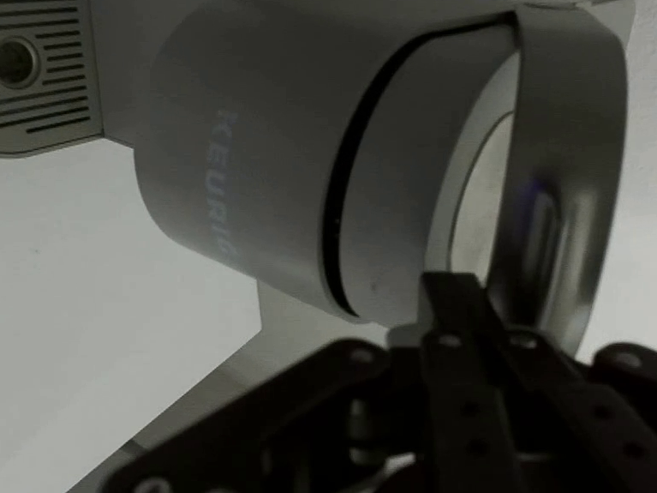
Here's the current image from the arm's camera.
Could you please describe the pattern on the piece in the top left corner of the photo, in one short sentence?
It has a row of parallel dark slots with a round feature among them.
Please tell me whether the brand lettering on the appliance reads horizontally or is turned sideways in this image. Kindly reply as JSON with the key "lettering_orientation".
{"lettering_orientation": "sideways"}
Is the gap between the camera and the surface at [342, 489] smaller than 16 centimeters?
yes
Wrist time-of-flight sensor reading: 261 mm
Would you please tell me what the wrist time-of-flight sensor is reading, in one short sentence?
The wrist time-of-flight sensor is reading 261 mm.
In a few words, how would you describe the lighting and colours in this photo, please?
Dim, with muted, greyish colours.
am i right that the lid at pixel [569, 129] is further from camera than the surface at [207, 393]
no
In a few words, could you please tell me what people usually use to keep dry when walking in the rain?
An umbrella or a raincoat.
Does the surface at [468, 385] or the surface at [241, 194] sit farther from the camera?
surface at [241, 194]
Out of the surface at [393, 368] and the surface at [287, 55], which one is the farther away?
surface at [287, 55]
